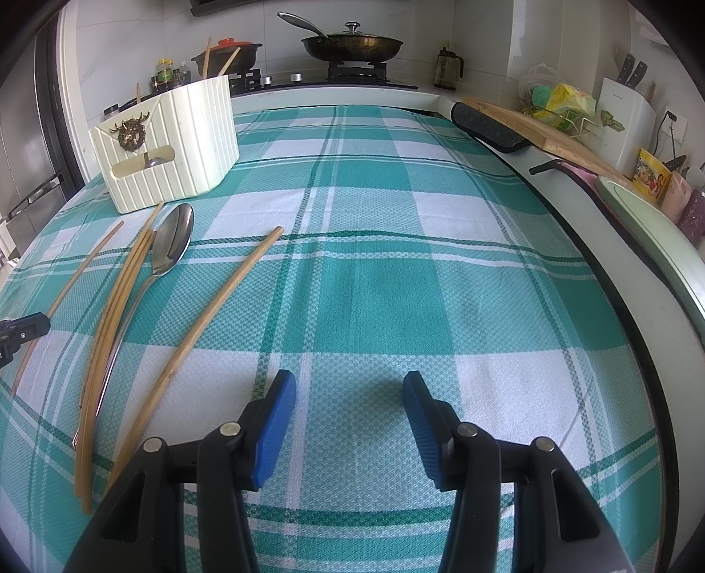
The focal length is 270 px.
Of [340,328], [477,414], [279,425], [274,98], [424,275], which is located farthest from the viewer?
[274,98]

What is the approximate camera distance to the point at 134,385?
11.0 cm

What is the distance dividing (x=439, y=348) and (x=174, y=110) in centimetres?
29.4

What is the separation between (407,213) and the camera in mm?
222

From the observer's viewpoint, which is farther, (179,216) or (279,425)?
(179,216)

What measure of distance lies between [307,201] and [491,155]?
33.4cm

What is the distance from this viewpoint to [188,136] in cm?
20.3

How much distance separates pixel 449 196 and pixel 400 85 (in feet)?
1.882

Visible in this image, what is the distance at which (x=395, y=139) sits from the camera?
1.235 ft

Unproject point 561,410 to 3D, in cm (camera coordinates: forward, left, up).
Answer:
(10.5, -11.6, -6.5)

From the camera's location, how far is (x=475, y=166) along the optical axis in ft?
1.057

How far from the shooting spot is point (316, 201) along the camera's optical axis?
0.234 metres

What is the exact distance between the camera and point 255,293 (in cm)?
15.9

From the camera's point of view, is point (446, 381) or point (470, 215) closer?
point (446, 381)

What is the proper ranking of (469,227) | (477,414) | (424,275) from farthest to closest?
(469,227) > (424,275) > (477,414)

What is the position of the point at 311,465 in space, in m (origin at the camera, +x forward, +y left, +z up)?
(0.095, 0.017, -0.074)

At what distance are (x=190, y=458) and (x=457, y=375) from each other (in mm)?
120

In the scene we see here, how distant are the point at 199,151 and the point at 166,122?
0.051 metres

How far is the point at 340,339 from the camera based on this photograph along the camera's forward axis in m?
0.138

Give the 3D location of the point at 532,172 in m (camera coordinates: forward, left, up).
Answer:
(0.236, -0.199, 0.130)

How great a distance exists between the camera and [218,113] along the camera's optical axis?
9.18 inches

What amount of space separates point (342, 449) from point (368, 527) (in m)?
0.037
